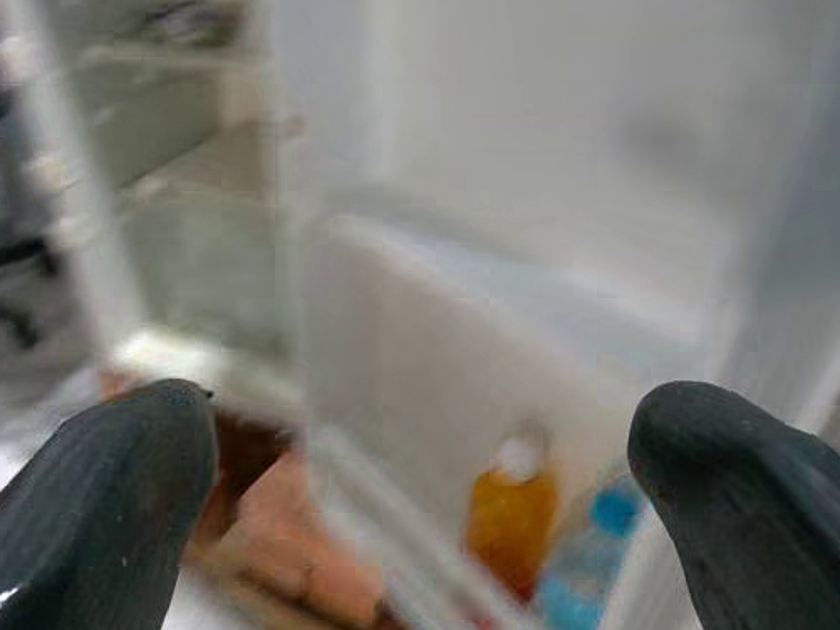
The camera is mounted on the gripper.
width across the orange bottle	6.6 cm
